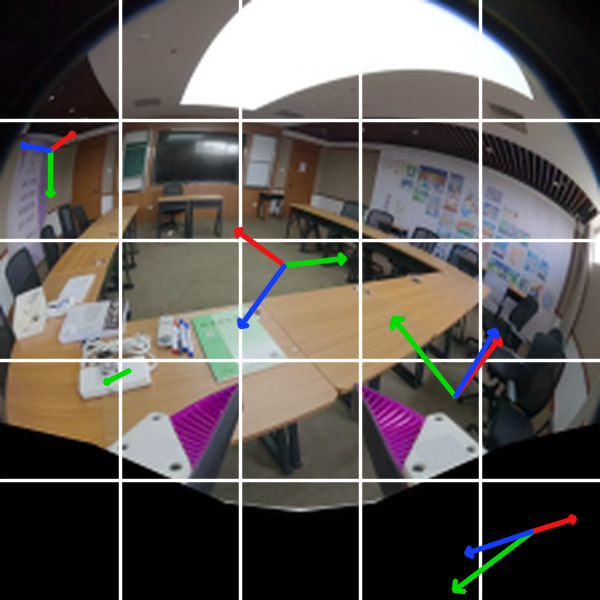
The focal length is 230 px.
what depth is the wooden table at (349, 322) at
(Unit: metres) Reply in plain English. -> I'd say 0.88 m.
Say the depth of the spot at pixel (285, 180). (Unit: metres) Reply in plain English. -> It's about 6.16 m away.
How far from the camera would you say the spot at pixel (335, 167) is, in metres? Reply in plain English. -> The spot at pixel (335, 167) sits about 6.06 m away.
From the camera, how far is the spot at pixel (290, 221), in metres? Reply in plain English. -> Its depth is about 4.21 m.
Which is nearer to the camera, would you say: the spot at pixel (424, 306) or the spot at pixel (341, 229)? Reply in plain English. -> Pretty sure it's the spot at pixel (424, 306).
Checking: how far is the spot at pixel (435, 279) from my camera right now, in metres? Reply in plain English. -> Approximately 1.66 m.
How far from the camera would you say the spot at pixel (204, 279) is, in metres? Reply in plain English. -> Approximately 2.55 m.
